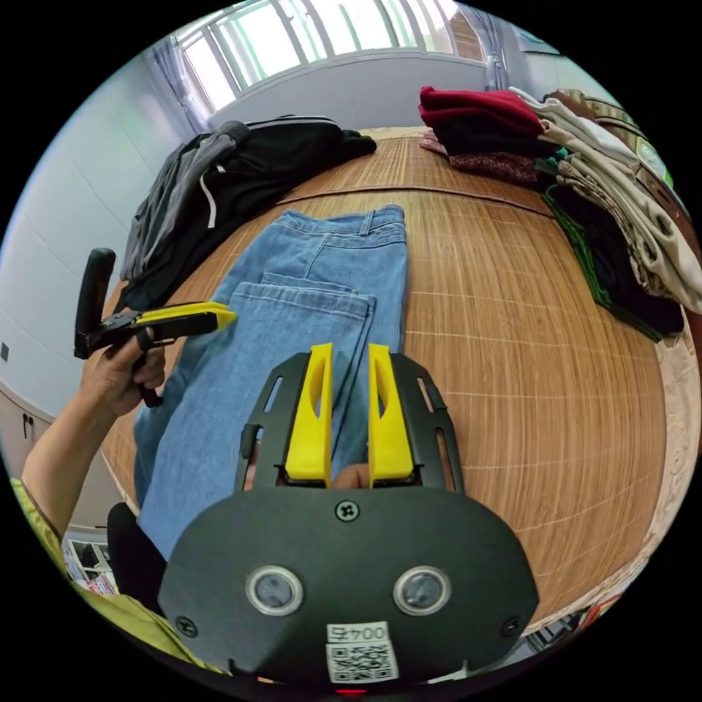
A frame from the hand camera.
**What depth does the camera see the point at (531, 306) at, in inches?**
Roughly 7 inches.

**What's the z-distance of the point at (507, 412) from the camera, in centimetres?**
Roughly 14 centimetres from the viewpoint.

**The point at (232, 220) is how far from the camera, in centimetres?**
It's 35 centimetres away.

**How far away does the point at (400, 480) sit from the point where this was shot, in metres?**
It's roughly 0.06 metres from the lens.

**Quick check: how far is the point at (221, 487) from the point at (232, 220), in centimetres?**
approx 50 centimetres

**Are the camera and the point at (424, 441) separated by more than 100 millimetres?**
No

